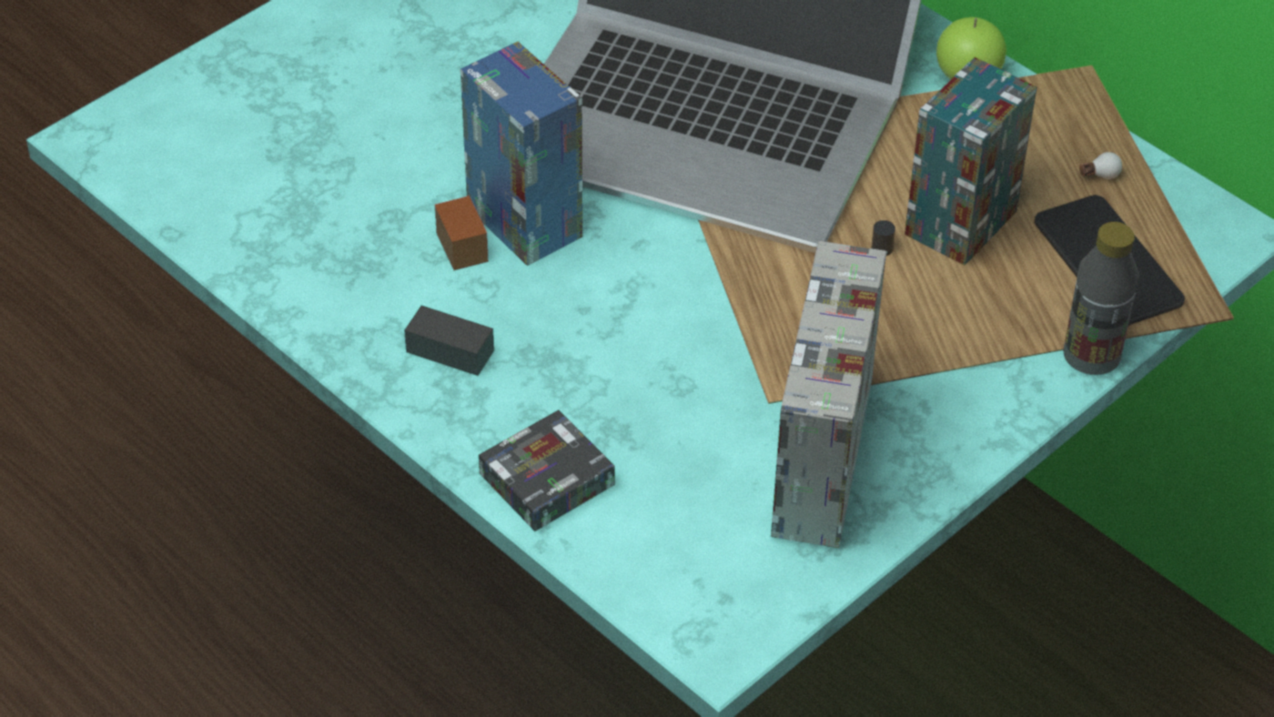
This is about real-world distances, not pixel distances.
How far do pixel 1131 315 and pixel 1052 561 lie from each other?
0.980 m

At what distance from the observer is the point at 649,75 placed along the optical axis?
2.515m

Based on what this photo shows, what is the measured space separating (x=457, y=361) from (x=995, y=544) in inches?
46.78

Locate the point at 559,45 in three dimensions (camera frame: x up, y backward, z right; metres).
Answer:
(0.304, -2.545, -0.076)

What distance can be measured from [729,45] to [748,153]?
0.149 m

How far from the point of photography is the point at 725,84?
2.508 meters

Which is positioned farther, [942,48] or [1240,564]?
[1240,564]

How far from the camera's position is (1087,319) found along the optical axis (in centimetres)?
222.9

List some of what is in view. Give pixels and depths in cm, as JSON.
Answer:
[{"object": "bulb", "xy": [1103, 166], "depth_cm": 242.6}]

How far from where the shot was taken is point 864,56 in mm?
2499

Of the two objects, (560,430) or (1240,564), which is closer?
(560,430)

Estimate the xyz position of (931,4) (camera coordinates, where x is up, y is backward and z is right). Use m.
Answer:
(0.405, -2.985, 0.336)

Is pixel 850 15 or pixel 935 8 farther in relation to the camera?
pixel 935 8

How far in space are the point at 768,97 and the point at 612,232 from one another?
225 mm

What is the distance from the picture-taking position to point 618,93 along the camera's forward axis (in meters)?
2.497

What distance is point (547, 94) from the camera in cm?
226.2

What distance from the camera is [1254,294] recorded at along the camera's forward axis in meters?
2.843

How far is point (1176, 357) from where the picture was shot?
299.4cm
